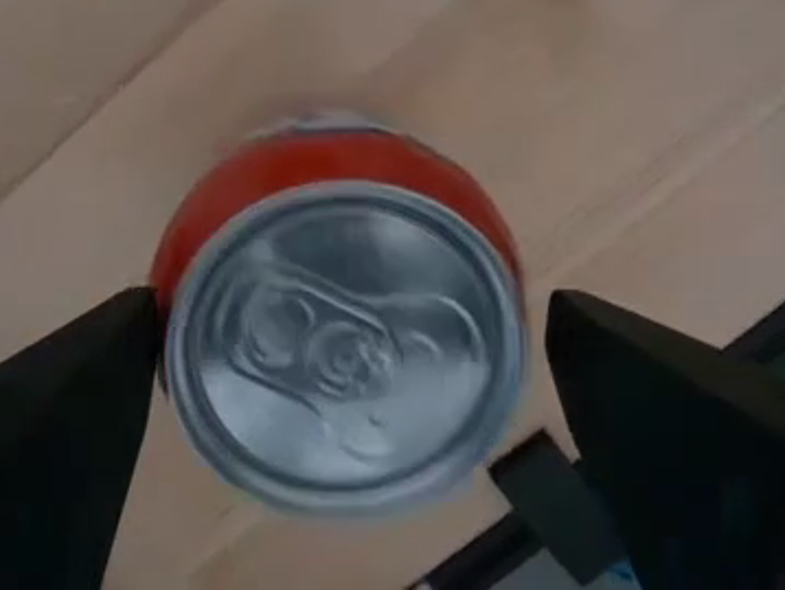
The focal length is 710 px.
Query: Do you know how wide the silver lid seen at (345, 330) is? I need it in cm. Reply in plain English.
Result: In reality, the silver lid seen at (345, 330) is 4.9 cm wide.
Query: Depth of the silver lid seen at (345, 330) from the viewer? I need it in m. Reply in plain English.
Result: The distance from the camera to the silver lid seen at (345, 330) is 0.098 m.
